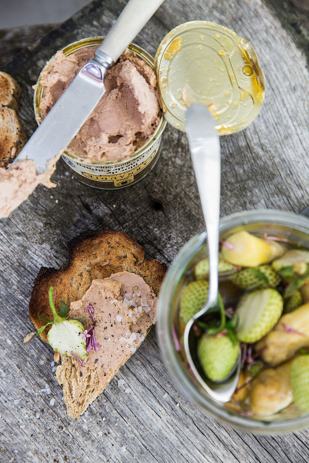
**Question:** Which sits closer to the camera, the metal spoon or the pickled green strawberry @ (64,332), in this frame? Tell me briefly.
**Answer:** The metal spoon.

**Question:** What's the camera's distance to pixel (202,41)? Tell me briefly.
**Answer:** Roughly 11.3 inches.

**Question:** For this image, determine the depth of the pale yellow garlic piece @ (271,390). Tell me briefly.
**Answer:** Close to 9.7 inches.

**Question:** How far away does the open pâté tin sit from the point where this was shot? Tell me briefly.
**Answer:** Its depth is about 11.1 inches.

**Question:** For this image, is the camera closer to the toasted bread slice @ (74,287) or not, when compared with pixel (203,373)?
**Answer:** no

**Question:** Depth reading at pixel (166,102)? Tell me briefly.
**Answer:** Looks like 10.9 inches.

